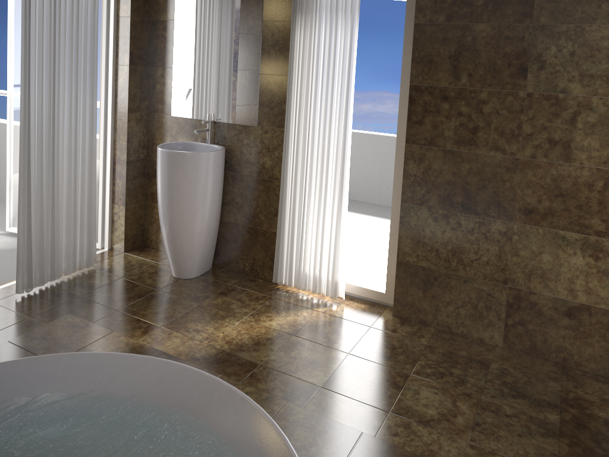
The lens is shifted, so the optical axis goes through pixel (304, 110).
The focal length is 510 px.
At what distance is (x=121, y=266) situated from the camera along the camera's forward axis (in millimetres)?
3677

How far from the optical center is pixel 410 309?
3101mm

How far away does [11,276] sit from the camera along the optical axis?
3463 millimetres

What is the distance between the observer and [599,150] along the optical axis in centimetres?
260

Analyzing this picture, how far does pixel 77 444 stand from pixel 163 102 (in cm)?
244

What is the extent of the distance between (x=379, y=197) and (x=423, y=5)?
3332 millimetres

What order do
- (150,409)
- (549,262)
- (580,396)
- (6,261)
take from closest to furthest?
(150,409) < (580,396) < (549,262) < (6,261)

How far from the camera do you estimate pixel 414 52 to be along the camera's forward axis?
3.01 metres

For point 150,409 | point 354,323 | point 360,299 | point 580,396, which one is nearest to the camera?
point 150,409

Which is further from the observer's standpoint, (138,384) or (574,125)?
(574,125)

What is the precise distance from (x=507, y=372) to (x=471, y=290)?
17.3 inches

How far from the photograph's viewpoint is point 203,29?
12.2 ft

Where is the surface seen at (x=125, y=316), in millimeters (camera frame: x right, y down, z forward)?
(-1037, 1191, 2972)

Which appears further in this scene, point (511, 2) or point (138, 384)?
point (511, 2)

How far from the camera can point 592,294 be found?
2643mm

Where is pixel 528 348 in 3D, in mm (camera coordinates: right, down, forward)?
(1219, 1300, 2799)

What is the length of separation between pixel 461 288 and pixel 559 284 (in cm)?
51

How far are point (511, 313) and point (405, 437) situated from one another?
3.41ft

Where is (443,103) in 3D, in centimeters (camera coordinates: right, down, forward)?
(80, -4, 295)

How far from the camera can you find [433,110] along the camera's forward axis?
2.98 m

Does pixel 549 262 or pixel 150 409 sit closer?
pixel 150 409

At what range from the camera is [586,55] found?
2601 millimetres

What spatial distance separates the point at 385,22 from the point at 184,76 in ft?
48.2
